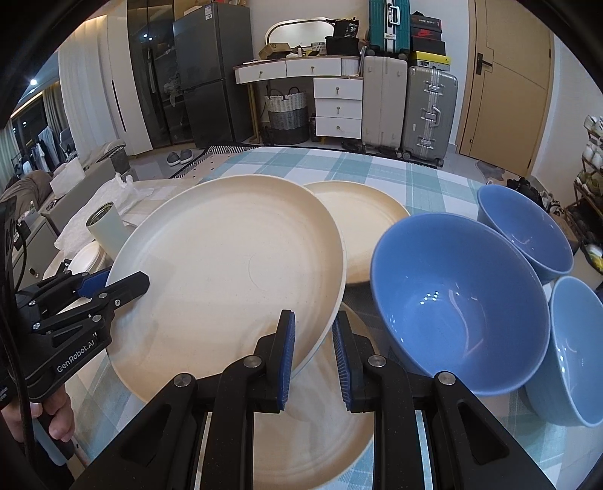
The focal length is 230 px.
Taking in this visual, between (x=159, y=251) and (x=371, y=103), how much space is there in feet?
5.378

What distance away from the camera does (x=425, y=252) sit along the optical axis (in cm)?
19.9

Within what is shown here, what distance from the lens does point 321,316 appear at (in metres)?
0.131

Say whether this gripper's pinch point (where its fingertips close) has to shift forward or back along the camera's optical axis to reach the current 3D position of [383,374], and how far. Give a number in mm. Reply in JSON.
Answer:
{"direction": "back", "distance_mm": 60}

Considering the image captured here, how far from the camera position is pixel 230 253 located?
171 millimetres

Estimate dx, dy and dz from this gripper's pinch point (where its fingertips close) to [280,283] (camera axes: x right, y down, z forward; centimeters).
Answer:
(-2.3, -2.1, 2.5)

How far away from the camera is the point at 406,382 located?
64 mm

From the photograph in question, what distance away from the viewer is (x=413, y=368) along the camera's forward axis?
0.106 meters

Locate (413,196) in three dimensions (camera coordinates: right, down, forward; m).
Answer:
(0.172, -0.108, 0.355)

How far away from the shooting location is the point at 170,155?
1.712m

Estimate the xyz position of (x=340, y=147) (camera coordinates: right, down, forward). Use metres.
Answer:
(0.212, -0.857, 1.599)

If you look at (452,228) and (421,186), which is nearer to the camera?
(452,228)

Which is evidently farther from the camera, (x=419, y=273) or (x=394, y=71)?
(x=394, y=71)

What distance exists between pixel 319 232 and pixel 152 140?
307.7 cm

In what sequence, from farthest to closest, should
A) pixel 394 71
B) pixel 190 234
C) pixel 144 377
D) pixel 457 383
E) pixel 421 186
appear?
1. pixel 394 71
2. pixel 421 186
3. pixel 190 234
4. pixel 144 377
5. pixel 457 383

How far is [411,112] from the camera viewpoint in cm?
123.3

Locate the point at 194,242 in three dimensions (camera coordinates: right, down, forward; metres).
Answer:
(-0.099, -0.015, 0.177)

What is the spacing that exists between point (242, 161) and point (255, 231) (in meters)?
0.387

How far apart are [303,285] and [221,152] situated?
6.677ft

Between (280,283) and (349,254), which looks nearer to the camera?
(280,283)

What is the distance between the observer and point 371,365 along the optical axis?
7.4cm

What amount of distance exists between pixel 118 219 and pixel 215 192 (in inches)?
14.76

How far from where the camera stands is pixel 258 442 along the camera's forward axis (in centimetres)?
12.9

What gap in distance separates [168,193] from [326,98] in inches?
52.46

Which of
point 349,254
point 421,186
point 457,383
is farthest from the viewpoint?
point 421,186

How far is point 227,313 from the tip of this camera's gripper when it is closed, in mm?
61

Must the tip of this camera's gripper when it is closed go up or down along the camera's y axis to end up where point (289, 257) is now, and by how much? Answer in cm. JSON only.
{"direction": "up", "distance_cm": 3.8}
